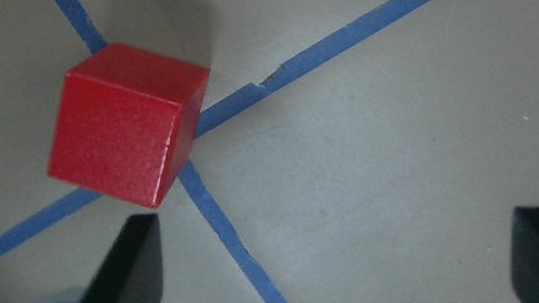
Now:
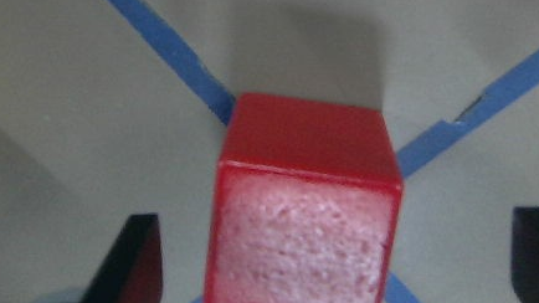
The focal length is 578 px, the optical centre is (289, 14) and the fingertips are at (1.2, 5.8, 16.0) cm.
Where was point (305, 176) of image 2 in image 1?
[120, 91]
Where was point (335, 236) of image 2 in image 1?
[136, 135]
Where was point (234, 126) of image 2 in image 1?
[90, 58]
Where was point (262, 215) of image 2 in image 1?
[90, 114]
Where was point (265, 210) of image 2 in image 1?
[91, 111]
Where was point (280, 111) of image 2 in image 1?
[130, 55]
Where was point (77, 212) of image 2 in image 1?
out of view
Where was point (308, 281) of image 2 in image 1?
[117, 164]
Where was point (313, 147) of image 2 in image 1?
[137, 77]
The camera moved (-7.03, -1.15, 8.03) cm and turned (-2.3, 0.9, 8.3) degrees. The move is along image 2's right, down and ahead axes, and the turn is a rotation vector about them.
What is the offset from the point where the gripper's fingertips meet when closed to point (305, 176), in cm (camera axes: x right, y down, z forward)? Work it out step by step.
In image 1: (120, 91)
Lens distortion: small
Without the rotation = (120, 91) rotated by (2.3, -0.9, -8.3) degrees = (122, 92)
Parallax in x = 122 - 305 = -183 px
Pixels from centre = 122 - 289 = -167 px
Depth = (focal length × move right - pixels from centre × move ahead) / parallax = (578 × (-7.03) - (-167) × 8.03) / (-183) = (-4063.34 - (-1341.01)) / (-183) = -2722.33 / (-183) = 14.9 cm
Right of the camera = (x - centre x) × depth / focal length = (305 - 289) × 14.9 / 578 = 0.4 cm
Down from the camera = (y - centre y) × depth / focal length = (176 - 14) × 14.9 / 578 = 4.2 cm
Offset = (right, down, depth) - fingertips = (0.4, 4.2, 14.9) - (1.2, 5.8, 16.0) = (-0.8, -1.6, -1.1) cm
Between the fingers? maybe
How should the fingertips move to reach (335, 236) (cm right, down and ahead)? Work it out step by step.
In image 1: (136, 135)
Lens distortion: small
Without the rotation = (136, 135) rotated by (2.3, -0.9, -8.3) degrees = (145, 133)
Parallax in x = 145 - 335 = -190 px
Pixels from centre = 145 - 289 = -144 px
Depth = (focal length × move right - pixels from centre × move ahead) / parallax = (578 × (-7.03) - (-144) × 8.03) / (-190) = (-4063.34 - (-1156.32)) / (-190) = -2907.02 / (-190) = 15.3 cm
Right of the camera = (x - centre x) × depth / focal length = (335 - 289) × 15.3 / 578 = 1.2 cm
Down from the camera = (y - centre y) × depth / focal length = (236 - 14) × 15.3 / 578 = 5.9 cm
Offset = (right, down, depth) - fingertips = (1.2, 5.9, 15.3) - (1.2, 5.8, 16.0) = (0.0, 0.1, -0.7) cm
Between the fingers? yes
